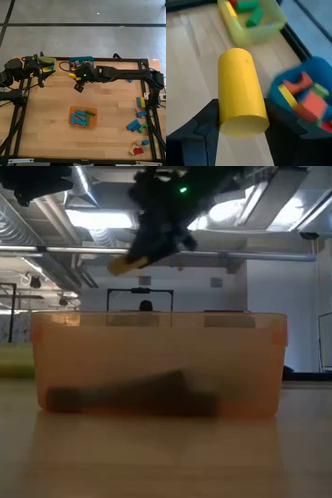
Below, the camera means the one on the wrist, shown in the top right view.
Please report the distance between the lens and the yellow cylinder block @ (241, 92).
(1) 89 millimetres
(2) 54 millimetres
(1)
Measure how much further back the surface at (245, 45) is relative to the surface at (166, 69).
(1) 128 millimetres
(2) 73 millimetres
(2)
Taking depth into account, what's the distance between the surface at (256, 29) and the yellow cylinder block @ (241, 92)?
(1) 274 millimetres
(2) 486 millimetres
(1)
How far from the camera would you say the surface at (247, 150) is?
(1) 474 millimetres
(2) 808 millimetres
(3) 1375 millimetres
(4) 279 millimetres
(4)
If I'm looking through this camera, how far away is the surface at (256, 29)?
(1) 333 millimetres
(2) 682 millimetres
(1)
